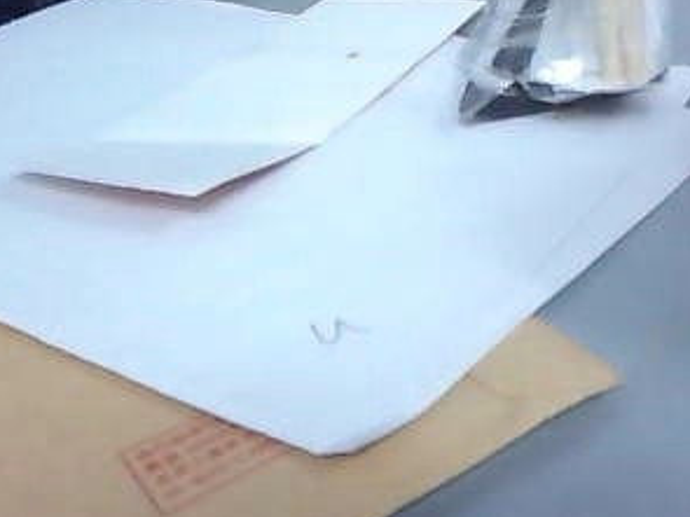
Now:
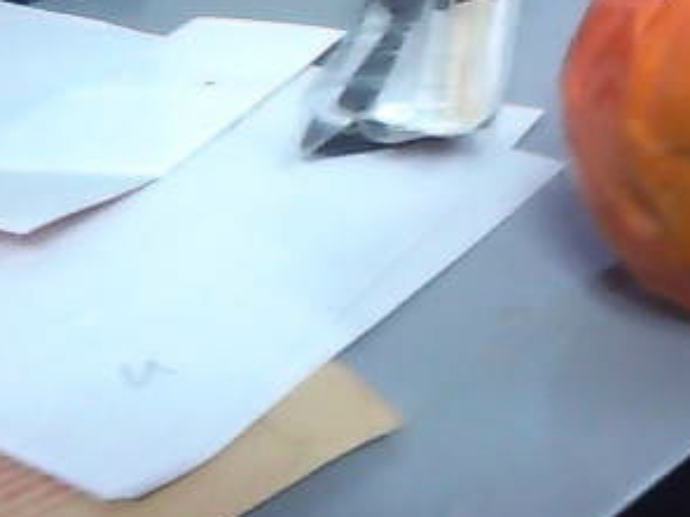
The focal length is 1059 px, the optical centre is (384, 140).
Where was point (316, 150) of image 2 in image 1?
[477, 113]
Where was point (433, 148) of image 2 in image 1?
[601, 109]
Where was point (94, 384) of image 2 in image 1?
[285, 343]
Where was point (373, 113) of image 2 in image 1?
[533, 73]
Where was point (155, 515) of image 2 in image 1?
[371, 472]
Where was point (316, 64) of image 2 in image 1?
[459, 34]
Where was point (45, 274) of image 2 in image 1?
[217, 238]
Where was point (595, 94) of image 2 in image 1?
out of view
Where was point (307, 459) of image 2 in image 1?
[525, 415]
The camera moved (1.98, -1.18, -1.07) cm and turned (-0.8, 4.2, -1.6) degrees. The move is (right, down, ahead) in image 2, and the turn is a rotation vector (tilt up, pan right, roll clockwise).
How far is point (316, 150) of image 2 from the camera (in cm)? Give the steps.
Match in image 1: (477, 113)
Lens distortion: small
Corrected for the turn = (477, 113) rotated by (0.8, -4.2, 1.6) degrees = (400, 100)
Shift in x = 400 − 316 = 84 px
Pixels from centre = 400 − 384 = 16 px
Depth = (focal length × move right − pixels from centre × move ahead) ÷ shift = (1059 × 1.98 − 16 × (-1.07)) ÷ 84 = (2096.82 − (-17.12)) ÷ 84 = 2113.94 ÷ 84 = 25.2 cm
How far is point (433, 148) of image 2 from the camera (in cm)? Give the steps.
Match in image 1: (601, 109)
Lens distortion: small
Corrected for the turn = (601, 109) rotated by (0.8, -4.2, 1.6) degrees = (522, 100)
Shift in x = 522 − 433 = 89 px
Pixels from centre = 522 − 384 = 138 px
Depth = (focal length × move right − pixels from centre × move ahead) ÷ shift = (1059 × 1.98 − 138 × (-1.07)) ÷ 89 = (2096.82 − (-147.66)) ÷ 89 = 2244.48 ÷ 89 = 25.2 cm
